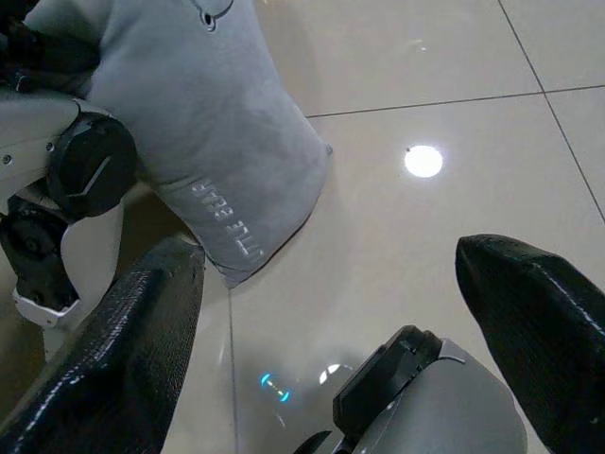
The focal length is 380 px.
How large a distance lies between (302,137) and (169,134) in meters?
0.170

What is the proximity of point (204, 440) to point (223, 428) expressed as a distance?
0.025 metres

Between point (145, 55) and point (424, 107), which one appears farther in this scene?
point (424, 107)

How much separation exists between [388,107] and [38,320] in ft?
1.822

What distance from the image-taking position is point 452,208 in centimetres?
55.3

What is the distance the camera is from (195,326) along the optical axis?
0.098 metres

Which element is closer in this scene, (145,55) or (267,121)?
(145,55)

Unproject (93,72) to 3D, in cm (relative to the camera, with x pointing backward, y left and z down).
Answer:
(-31.5, 17.1, -12.2)

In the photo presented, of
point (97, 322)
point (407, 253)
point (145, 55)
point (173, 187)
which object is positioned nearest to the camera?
point (97, 322)

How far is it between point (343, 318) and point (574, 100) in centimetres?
52.5

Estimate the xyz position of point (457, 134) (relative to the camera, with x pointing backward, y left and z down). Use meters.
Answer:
(-0.606, -0.244, -0.137)

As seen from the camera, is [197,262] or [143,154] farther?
[143,154]

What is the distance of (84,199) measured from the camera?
0.309 meters

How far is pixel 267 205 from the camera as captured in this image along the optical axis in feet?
1.569

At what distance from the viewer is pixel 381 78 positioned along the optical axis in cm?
65.6

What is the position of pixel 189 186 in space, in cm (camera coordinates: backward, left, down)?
(-42.0, 12.3, -3.8)

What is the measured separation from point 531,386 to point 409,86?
644 millimetres

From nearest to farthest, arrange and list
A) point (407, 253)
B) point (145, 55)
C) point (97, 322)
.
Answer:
point (97, 322) < point (145, 55) < point (407, 253)

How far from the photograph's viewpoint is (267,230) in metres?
0.499

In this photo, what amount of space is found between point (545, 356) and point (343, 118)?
58.5cm

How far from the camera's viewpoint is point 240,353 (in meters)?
0.491

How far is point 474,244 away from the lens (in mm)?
94

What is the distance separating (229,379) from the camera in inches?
18.92
